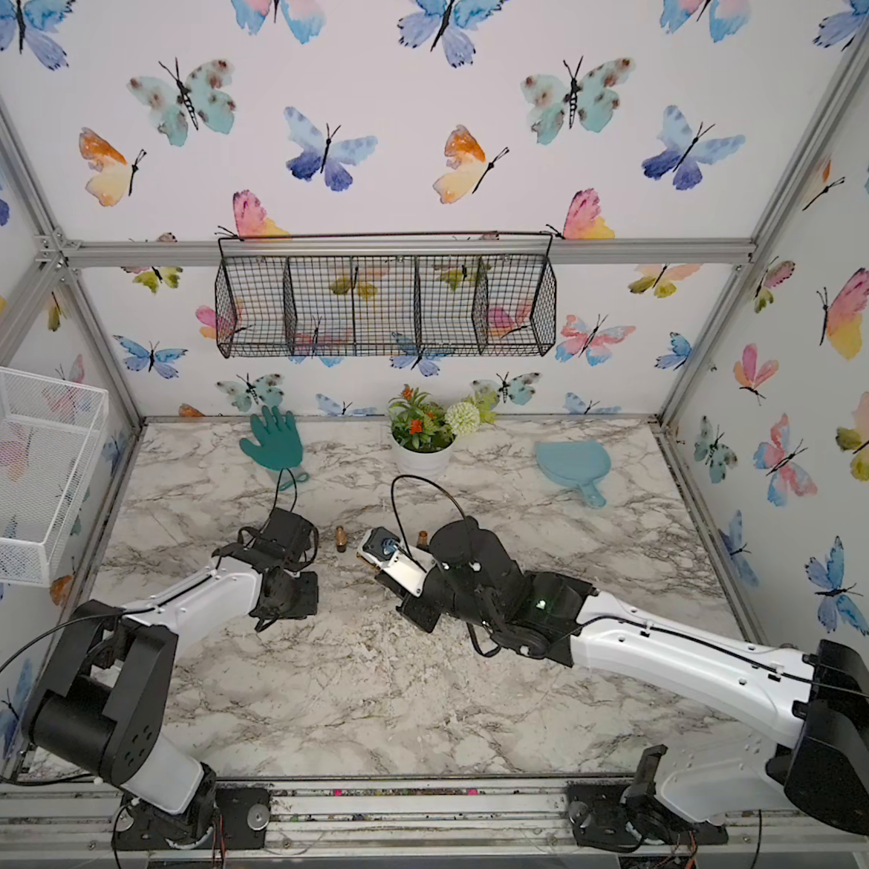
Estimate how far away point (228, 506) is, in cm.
108.6
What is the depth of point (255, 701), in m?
0.858
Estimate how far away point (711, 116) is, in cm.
81.5
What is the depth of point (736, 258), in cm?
95.8
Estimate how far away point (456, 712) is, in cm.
84.8
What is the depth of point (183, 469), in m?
1.153
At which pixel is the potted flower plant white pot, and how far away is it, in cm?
(424, 432), 100.6 cm
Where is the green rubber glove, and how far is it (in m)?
(278, 448), 1.189 m
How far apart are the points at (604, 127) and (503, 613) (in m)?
0.733
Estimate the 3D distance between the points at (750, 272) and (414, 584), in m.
0.830
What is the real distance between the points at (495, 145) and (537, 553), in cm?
67.6
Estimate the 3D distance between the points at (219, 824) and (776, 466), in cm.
102.0
